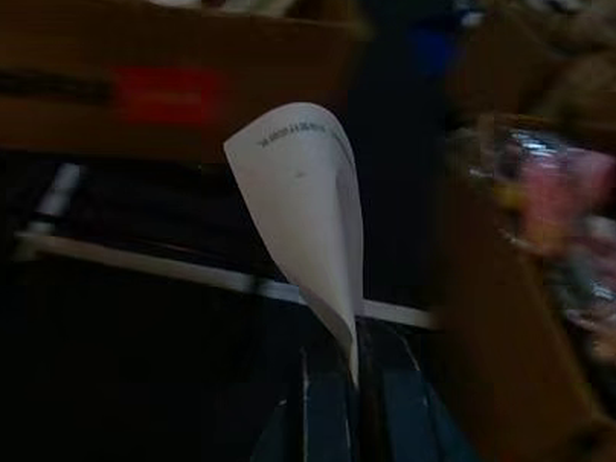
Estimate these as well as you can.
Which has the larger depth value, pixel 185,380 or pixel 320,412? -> Pixel 185,380.
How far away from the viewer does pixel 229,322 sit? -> 0.965 m.
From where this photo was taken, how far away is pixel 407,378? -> 0.080 m.
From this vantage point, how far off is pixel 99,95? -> 0.562 m.
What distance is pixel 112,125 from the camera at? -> 0.590 m.
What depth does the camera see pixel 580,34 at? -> 1.209 m.
